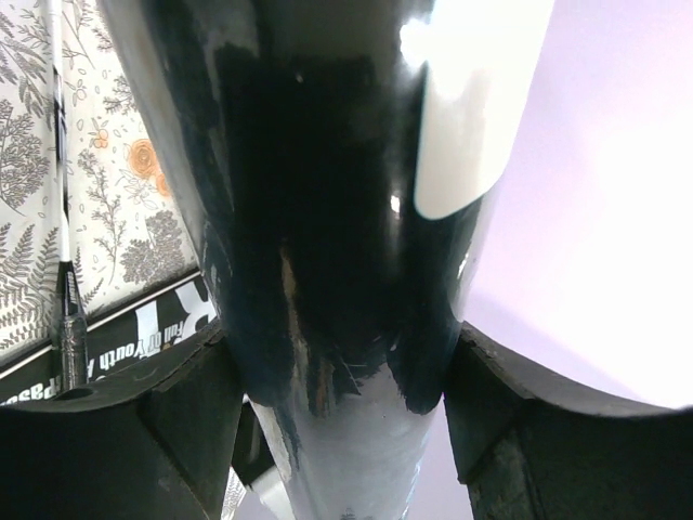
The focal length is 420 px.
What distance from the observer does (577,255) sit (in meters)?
0.72

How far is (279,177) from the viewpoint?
0.215 ft

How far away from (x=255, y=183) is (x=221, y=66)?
0.057ft

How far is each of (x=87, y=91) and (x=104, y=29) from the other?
0.05 metres

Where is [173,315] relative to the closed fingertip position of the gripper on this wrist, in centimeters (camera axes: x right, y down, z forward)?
(-20.5, 4.2, 34.9)

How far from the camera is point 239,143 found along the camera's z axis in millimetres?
63

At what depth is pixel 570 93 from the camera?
0.56 m

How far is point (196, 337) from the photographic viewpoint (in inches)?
4.39

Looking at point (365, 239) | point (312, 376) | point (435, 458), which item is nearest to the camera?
point (365, 239)

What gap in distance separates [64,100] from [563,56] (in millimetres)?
557

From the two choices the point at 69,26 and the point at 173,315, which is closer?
the point at 69,26

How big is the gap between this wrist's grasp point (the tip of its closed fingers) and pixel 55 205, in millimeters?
321

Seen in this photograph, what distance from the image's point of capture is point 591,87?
0.54 m

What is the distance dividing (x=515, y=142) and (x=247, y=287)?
25.28 inches

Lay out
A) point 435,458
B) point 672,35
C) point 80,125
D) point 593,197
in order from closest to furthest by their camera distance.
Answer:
point 80,125, point 672,35, point 593,197, point 435,458

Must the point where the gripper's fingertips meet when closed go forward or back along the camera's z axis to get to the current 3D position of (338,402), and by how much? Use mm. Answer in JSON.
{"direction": "back", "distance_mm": 47}

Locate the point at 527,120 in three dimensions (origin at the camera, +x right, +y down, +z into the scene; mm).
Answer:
(259, -207, 605)

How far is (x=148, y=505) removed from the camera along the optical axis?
74 millimetres

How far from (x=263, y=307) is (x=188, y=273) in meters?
0.47

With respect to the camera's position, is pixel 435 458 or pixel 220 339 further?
pixel 435 458

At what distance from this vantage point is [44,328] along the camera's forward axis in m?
0.37

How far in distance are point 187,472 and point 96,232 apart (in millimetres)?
371

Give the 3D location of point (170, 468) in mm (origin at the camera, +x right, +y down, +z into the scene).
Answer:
(-34, 39, 80)

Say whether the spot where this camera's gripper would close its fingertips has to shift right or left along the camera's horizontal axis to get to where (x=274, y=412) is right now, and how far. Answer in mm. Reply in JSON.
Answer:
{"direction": "left", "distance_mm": 18}

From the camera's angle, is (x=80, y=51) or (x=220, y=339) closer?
(x=220, y=339)

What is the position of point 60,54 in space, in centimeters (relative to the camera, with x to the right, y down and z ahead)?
(-22.3, -16.2, 32.3)

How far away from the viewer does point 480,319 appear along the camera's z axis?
37.13 inches
